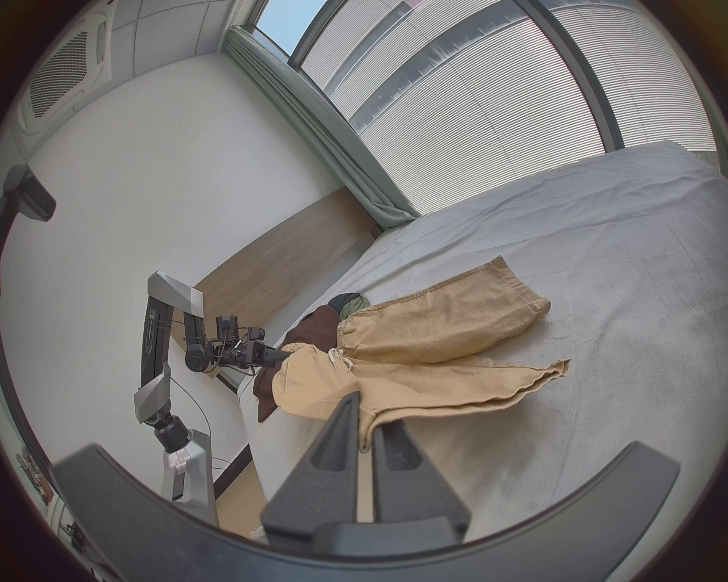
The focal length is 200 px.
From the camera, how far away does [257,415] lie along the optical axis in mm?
515

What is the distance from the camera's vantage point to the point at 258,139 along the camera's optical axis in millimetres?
1068

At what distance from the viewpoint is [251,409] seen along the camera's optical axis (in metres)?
0.565

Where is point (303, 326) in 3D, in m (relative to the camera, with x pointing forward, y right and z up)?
(0.677, -0.211, -0.124)

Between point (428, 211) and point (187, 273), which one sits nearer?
point (187, 273)

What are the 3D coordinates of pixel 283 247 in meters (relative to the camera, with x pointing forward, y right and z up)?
(1.091, -0.465, 0.256)

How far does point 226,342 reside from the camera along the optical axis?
1.296 ft

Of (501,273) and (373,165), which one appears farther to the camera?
(373,165)

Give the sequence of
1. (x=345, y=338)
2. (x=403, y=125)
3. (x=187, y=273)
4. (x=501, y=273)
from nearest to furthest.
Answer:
(x=501, y=273)
(x=345, y=338)
(x=187, y=273)
(x=403, y=125)

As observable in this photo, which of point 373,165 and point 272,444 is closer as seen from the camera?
point 272,444

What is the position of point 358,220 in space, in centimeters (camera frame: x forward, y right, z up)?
(143.1, -3.4, 53.4)

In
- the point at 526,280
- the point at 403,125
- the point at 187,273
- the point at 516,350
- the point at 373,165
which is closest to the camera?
the point at 516,350

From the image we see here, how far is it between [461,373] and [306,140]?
171.2 centimetres

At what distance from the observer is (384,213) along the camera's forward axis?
131.5 cm

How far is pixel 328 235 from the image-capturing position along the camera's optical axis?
1278 millimetres

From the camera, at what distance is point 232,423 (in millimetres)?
854

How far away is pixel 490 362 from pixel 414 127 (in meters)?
1.302

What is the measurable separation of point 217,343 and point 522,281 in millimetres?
690

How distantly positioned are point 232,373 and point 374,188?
56.09 inches

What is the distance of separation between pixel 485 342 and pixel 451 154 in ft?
3.828

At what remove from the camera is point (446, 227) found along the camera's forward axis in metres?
0.808

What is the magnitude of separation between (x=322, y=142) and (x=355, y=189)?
42.4cm

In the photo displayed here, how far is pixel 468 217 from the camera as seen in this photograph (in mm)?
755
